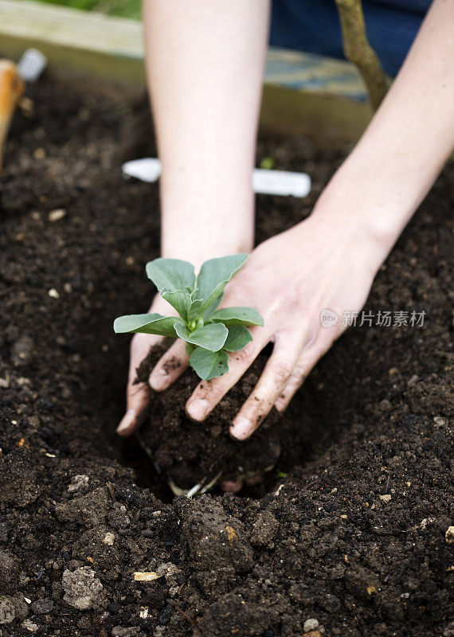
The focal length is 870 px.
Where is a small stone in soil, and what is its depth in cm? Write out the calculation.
Position in the image: (81, 588)
Opposite edges: (76, 569), (87, 609)
Size in pixels = sqrt((87 - 76)**2 + (609 - 569)**2) = 41 px
True size ~ 2.3 cm
Distance from the camera = focal length * true size / size in pixels = 870 * 2.3 / 41 = 48.8 cm
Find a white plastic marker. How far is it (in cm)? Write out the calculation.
Position in the image: (258, 177)
Opposite edges: (121, 168), (309, 185)
Size in pixels = sqrt((309 - 121)**2 + (185 - 168)**2) = 189 px
True size ~ 15.8 cm
Distance from the camera = focal length * true size / size in pixels = 870 * 15.8 / 189 = 72.7 cm
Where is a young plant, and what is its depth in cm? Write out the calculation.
Position in the image: (197, 311)
Opposite edges: (147, 263), (236, 351)
Size in pixels = sqrt((236 - 147)**2 + (351 - 263)**2) = 125 px
True size ~ 7.6 cm
Distance from the camera = focal length * true size / size in pixels = 870 * 7.6 / 125 = 52.9 cm
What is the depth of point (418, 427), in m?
0.55
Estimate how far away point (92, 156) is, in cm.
81.8
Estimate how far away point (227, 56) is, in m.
0.64
